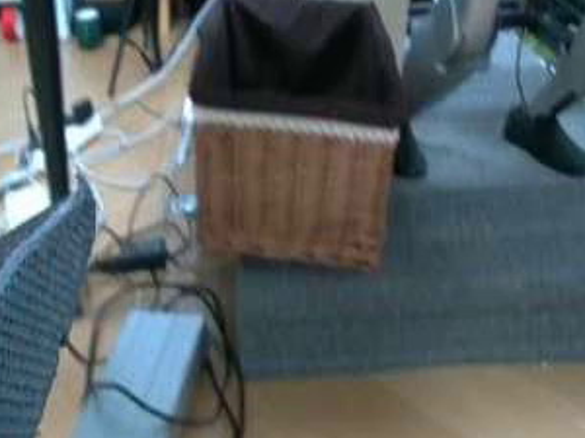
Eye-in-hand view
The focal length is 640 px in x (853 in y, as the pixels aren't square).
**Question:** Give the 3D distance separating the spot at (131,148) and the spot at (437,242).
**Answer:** Straight-line distance, the spot at (131,148) to the spot at (437,242): 89 cm.

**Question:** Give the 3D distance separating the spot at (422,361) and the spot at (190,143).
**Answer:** Straight-line distance, the spot at (422,361) to the spot at (190,143): 85 cm.

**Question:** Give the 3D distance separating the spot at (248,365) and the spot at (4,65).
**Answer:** Straight-line distance, the spot at (248,365) to the spot at (4,65): 158 cm.

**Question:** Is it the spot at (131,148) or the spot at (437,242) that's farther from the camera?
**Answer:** For the spot at (131,148) versus the spot at (437,242), the deeper object is the spot at (131,148).

